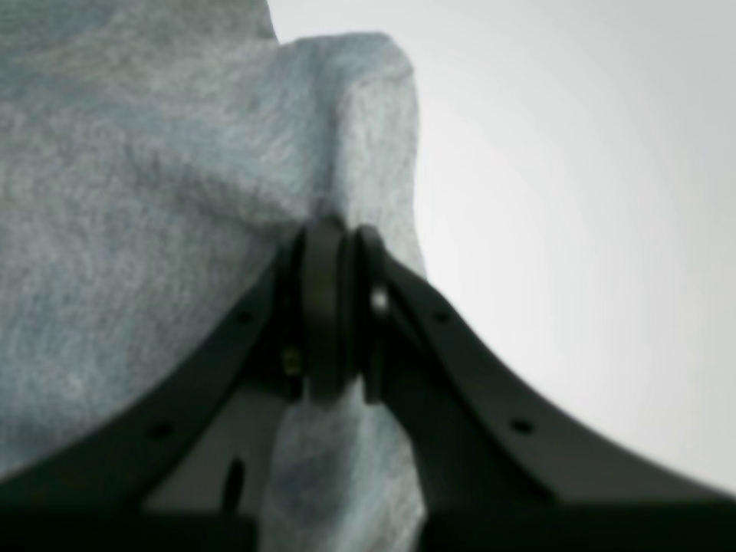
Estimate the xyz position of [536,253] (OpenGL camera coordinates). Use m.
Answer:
(0.074, 0.010, -0.191)

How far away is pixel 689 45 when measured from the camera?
225 millimetres

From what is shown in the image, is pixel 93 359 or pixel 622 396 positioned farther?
pixel 622 396

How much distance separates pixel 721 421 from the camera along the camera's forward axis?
0.206 metres

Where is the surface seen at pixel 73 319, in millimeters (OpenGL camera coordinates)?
(-88, -13, -121)

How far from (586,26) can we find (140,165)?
0.214 m

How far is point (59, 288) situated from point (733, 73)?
32.6cm

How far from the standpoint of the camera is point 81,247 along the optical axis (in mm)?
121

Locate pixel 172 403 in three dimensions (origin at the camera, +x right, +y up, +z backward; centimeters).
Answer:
(-2.9, -1.9, -6.1)

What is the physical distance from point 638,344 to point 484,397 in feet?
0.564

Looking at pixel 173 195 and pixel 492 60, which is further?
pixel 492 60

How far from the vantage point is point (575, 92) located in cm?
20.4

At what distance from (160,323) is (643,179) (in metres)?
0.222

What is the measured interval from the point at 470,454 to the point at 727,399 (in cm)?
21.6

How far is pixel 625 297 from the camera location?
7.87 inches

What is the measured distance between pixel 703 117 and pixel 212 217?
0.812 feet

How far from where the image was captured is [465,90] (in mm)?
190

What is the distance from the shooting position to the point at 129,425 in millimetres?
57

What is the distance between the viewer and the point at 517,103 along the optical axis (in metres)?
0.196

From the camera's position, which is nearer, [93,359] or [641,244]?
[93,359]

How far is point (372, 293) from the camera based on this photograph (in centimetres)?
9.1
